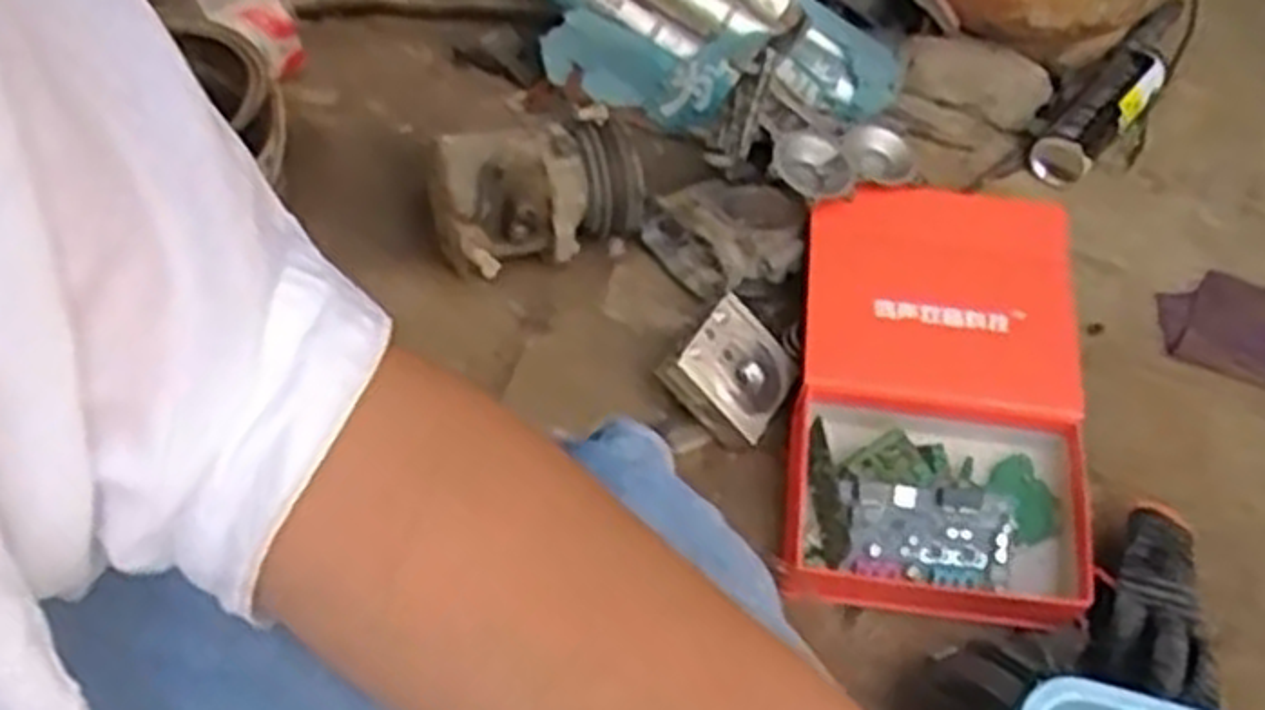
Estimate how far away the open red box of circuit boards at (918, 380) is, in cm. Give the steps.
Edges: (934, 188), (934, 615)
Actual size ≈ 33.6 cm
Size in the image = 615 − 188 = 427 px
Focal length ≈ 1240 px
Depth = focal length × actual size / size in the image = 1240 × 33.6 / 427 = 97.6 cm
